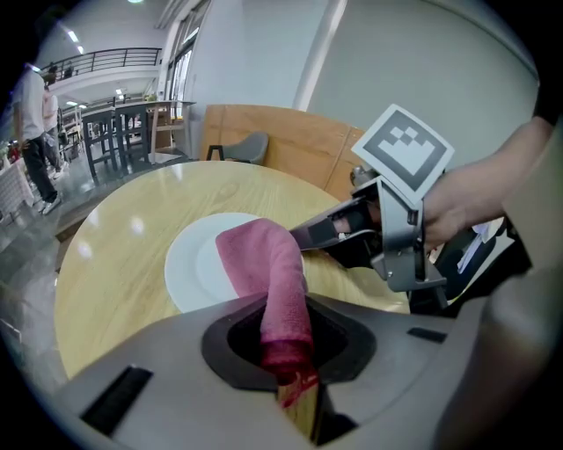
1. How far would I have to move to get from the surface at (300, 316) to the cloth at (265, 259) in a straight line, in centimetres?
7 centimetres
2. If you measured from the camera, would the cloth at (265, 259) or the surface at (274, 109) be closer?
The cloth at (265, 259)
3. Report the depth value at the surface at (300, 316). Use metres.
0.07 metres
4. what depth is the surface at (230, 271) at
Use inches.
5 inches
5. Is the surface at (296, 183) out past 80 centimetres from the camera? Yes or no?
No
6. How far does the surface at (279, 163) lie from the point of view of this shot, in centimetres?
96 centimetres
